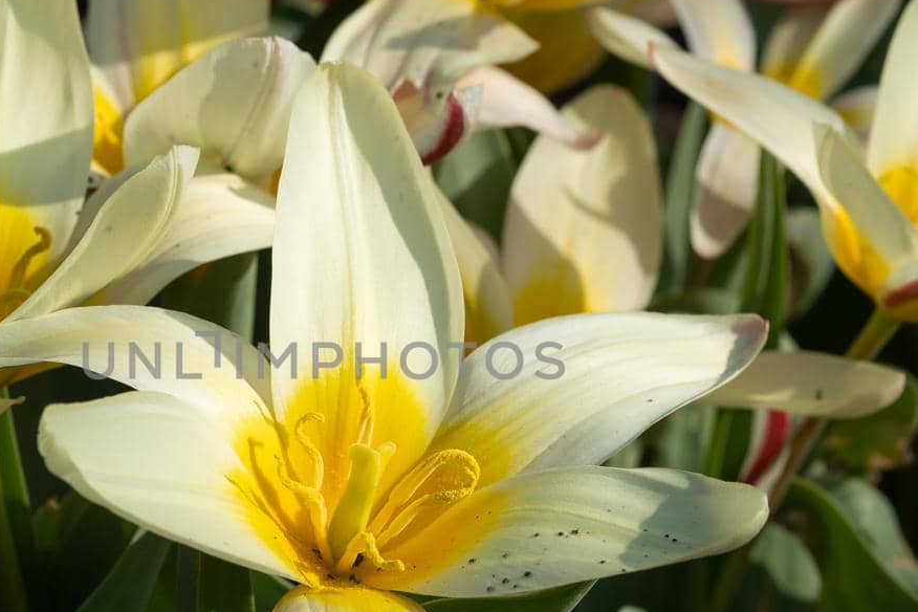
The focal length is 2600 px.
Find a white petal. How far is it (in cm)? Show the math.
Position in the image: (359, 255)
Endpoints: (340, 64), (400, 453)
Apparent size = sqrt((400 - 340)**2 + (453 - 64)**2) = 394 px
True size ~ 5.0 cm
Depth = focal length * true size / apparent size = 2600 * 5.0 / 394 = 33.0 cm
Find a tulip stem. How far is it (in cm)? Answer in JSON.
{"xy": [786, 477], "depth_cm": 38.3}
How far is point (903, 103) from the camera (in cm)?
37.0
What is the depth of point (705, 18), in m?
0.409
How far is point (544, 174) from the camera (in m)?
0.393
